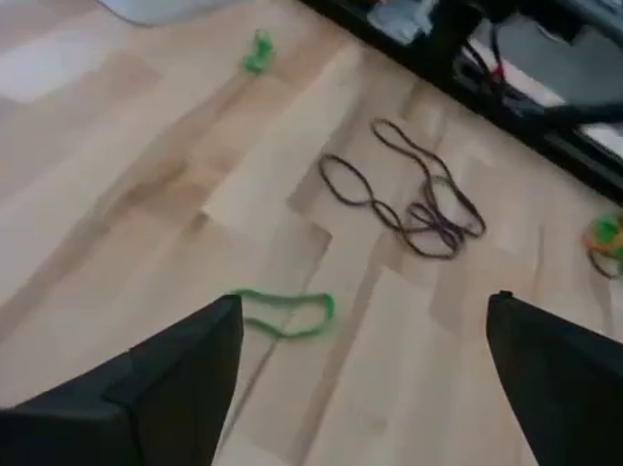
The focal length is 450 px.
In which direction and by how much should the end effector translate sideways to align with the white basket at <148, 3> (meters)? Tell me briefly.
Around 0.158 m to the left.

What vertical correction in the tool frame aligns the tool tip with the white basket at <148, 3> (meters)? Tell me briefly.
Looks like 0.111 m up.

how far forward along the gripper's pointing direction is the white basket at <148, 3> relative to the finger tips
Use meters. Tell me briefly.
Something like 0.315 m.

